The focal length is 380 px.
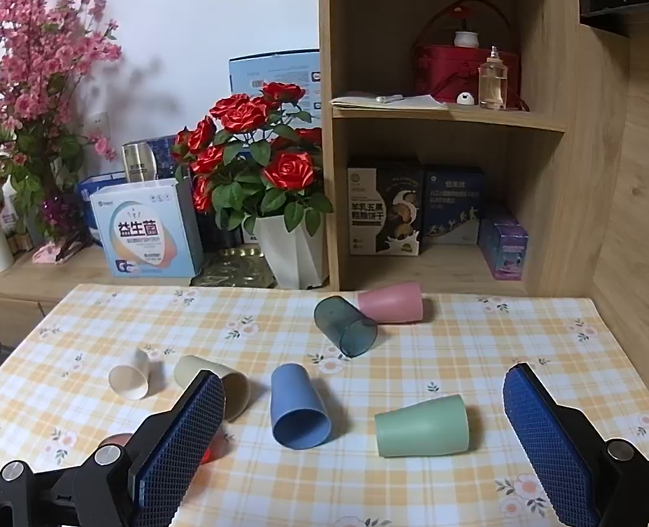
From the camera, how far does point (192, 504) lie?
367 millimetres

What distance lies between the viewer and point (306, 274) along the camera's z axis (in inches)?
31.20

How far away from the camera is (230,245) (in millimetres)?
1033

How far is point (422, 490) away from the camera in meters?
0.372

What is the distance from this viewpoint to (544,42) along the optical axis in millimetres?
569

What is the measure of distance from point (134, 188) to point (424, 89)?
710 millimetres

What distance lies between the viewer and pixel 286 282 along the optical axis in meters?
0.819

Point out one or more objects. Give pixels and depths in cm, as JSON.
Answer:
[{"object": "rose pot", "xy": [290, 253], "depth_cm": 75.9}]

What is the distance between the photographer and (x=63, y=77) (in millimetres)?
902

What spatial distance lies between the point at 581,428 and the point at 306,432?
0.435 metres

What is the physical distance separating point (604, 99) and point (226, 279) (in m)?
0.891

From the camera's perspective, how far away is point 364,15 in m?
0.790

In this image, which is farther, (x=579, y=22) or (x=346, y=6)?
(x=346, y=6)

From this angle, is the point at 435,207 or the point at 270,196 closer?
the point at 270,196

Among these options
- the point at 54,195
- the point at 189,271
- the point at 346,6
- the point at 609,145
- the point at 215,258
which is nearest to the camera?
the point at 609,145

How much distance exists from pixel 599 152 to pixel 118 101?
4.257 ft

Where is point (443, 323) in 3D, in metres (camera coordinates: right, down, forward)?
(0.211, 0.107, 0.649)

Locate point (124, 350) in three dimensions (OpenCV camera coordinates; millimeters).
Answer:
(-374, 157, 627)
